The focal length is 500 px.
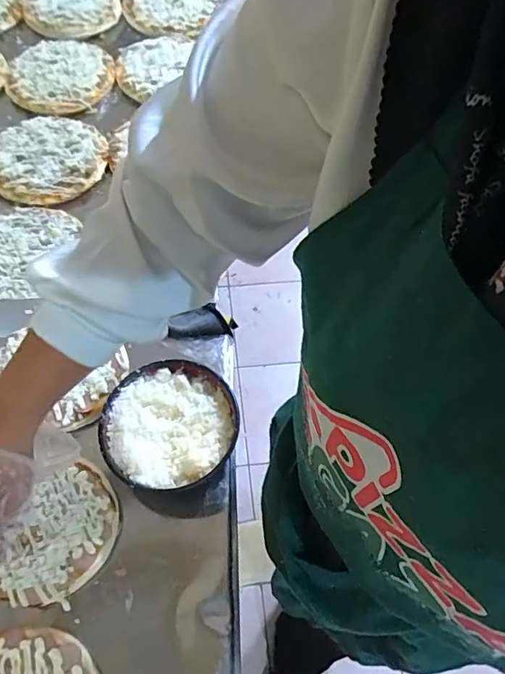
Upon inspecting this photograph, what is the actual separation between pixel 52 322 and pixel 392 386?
26.9 cm

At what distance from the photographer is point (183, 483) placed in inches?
19.65

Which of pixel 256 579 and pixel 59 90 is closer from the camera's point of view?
pixel 59 90

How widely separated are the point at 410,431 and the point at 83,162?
33.79 inches

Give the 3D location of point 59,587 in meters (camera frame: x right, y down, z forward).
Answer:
(-0.191, 0.249, 0.485)

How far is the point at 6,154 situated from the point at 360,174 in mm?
857

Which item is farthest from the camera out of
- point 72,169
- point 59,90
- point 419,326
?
point 59,90

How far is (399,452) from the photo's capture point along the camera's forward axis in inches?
8.30

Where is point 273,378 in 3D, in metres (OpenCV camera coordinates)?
(0.068, 0.133, 1.544)

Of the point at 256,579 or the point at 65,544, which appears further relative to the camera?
the point at 256,579

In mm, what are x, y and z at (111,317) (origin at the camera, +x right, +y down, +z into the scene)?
(-105, -14, 381)

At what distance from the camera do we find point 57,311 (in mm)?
372

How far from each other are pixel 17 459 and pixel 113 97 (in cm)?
84.3

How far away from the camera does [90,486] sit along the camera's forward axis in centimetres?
52.8

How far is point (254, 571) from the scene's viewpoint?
1.237 m

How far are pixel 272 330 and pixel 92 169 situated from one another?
0.872 metres

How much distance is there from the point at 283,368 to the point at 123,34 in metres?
0.936

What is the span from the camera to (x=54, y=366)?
0.395 metres

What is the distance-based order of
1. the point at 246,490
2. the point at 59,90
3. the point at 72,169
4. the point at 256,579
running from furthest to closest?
1. the point at 246,490
2. the point at 256,579
3. the point at 59,90
4. the point at 72,169

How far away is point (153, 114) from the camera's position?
0.338 m

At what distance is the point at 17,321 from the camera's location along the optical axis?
28.82 inches

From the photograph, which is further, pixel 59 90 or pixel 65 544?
pixel 59 90

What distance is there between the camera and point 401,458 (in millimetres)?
211
